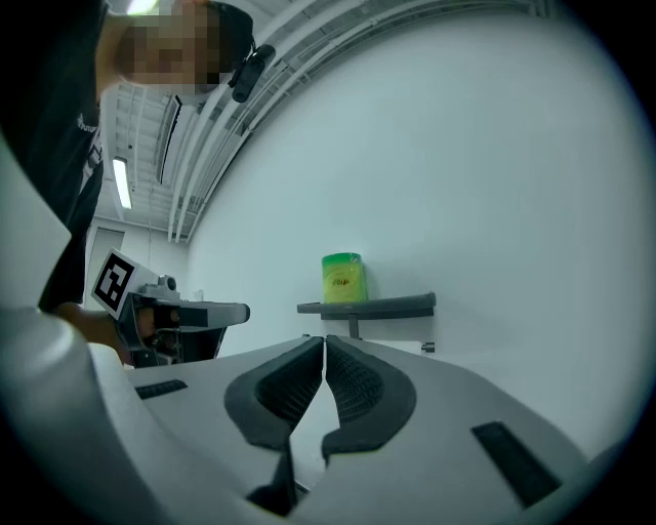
- Check which of point (271, 175) and point (186, 294) is farther from the camera.
- Point (186, 294), I'd say.
- Depth check: which is nearer the camera, point (379, 175) or point (258, 283)?
- It looks like point (379, 175) is nearer.
- Does point (346, 189) sit beyond the 7.4 inches mark from the camera? Return a boolean.
- True
- Can you tell how far point (330, 116) is from the camera in inches?
- It's roughly 21.3 inches from the lens.
- How far do you reckon point (330, 116) is from point (371, 128) in inches?
- 10.9 inches
